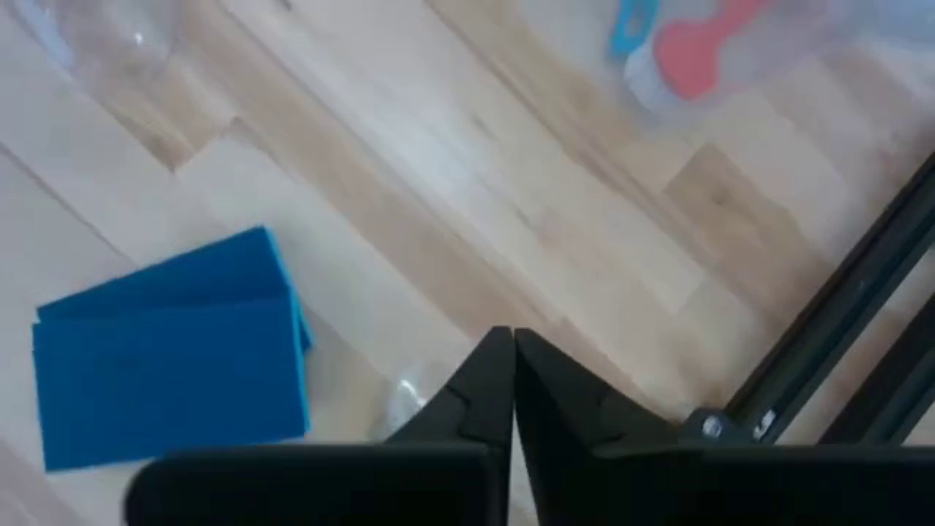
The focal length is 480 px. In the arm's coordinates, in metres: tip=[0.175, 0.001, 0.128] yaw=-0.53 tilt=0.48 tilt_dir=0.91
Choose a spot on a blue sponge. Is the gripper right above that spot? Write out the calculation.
Blue sponge: pixel (173, 347)
Where the gripper would land: (469, 333)
Gap right in the picture ≈ -0.134 m
Gap up in the picture ≈ -0.005 m
Picture right, in the arm's axes = (cos(yaw), sin(yaw)) = (cos(-0.53), sin(-0.53)) = (0.863, -0.506)
Picture up, in the arm's axes = (-sin(yaw), cos(yaw)) = (0.506, 0.863)
Move = gap right * picture right + gap up * picture up = -0.134 * (0.863, -0.506) + (-0.005) * (0.506, 0.863) = (-0.118, 0.063) m
Goal = tip + move = (0.175, 0.001) + (-0.118, 0.063) = (0.057, 0.064) m
Distance to move = sqrt((-0.118)^2 + 0.063^2) = 0.134 m
Lined up (within 0.02 m)? 0.134 >= 0.02, so no
